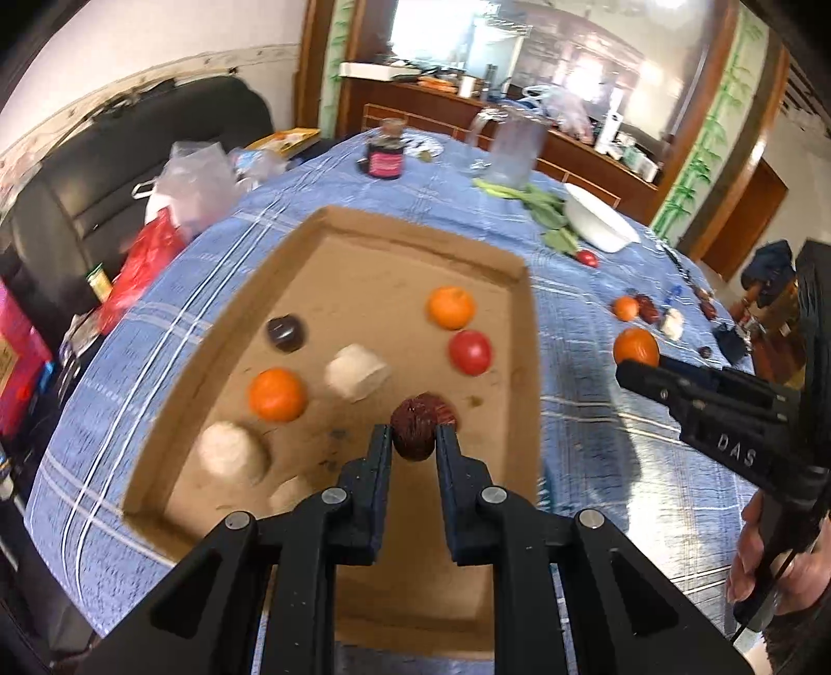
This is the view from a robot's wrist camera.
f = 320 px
Query: If the image were flipped so that up becomes down, which side of the dark round fruit @ [286, 331] would the tomato @ [468, 348] be on, left or right?
Result: right
Query: Which direction, left or right, in the image should the tomato @ [468, 348] be carried to place it onto the dark round fruit @ [286, 331]?
Result: left
